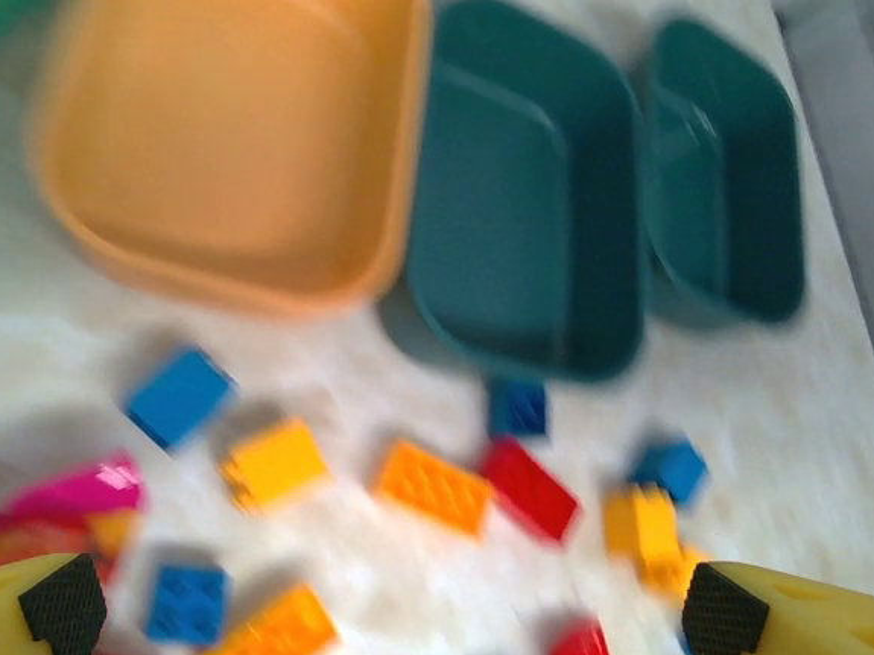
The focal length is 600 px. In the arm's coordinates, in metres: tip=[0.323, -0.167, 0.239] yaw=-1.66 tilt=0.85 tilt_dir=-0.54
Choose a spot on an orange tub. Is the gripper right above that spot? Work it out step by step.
Orange tub: pixel (227, 143)
Where the gripper would land: (185, 557)
Gap right in the picture ≈ -0.001 m
Gap up in the picture ≈ 0.226 m
Picture right, in the arm's axes = (cos(yaw), sin(yaw)) = (cos(-1.66), sin(-1.66)) = (-0.089, -0.996)
Picture up, in the arm's axes = (-sin(yaw), cos(yaw)) = (0.996, -0.089)
Move = gap right × picture right + gap up × picture up = -0.001 × (-0.089, -0.996) + 0.226 × (0.996, -0.089) = (0.225, -0.019) m
Goal = tip + move = (0.323, -0.167) + (0.225, -0.019) = (0.548, -0.186) m
Length of the move = √(0.225² + (-0.019)²) = 0.226 m
Lined up (within 0.02 m)? 0.226 ≥ 0.02, so no
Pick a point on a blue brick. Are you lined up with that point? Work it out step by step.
Blue brick: pixel (187, 391)
Where the gripper would land: (185, 557)
Gap right in the picture ≈ -0.011 m
Gap up in the picture ≈ 0.073 m
Picture right, in the arm's axes = (cos(yaw), sin(yaw)) = (cos(-1.66), sin(-1.66)) = (-0.089, -0.996)
Picture up, in the arm's axes = (-sin(yaw), cos(yaw)) = (0.996, -0.089)
Move = gap right × picture right + gap up × picture up = -0.011 × (-0.089, -0.996) + 0.073 × (0.996, -0.089) = (0.074, 0.004) m
Goal = tip + move = (0.323, -0.167) + (0.074, 0.004) = (0.397, -0.163) m
Length of the move = √(0.074² + 0.004²) = 0.074 m
Lined up (within 0.02 m)? 0.074 ≥ 0.02, so no
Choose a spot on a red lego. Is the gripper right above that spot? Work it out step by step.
Red lego: pixel (531, 494)
Where the gripper would land: (185, 557)
Gap right in the picture ≈ 0.190 m
Gap up in the picture ≈ 0.036 m
Picture right, in the arm's axes = (cos(yaw), sin(yaw)) = (cos(-1.66), sin(-1.66)) = (-0.089, -0.996)
Picture up, in the arm's axes = (-sin(yaw), cos(yaw)) = (0.996, -0.089)
Move = gap right × picture right + gap up × picture up = 0.190 × (-0.089, -0.996) + 0.036 × (0.996, -0.089) = (0.019, -0.192) m
Goal = tip + move = (0.323, -0.167) + (0.019, -0.192) = (0.342, -0.359) m
Length of the move = √(0.019² + (-0.192)²) = 0.193 m
Lined up (within 0.02 m)? 0.193 ≥ 0.02, so no
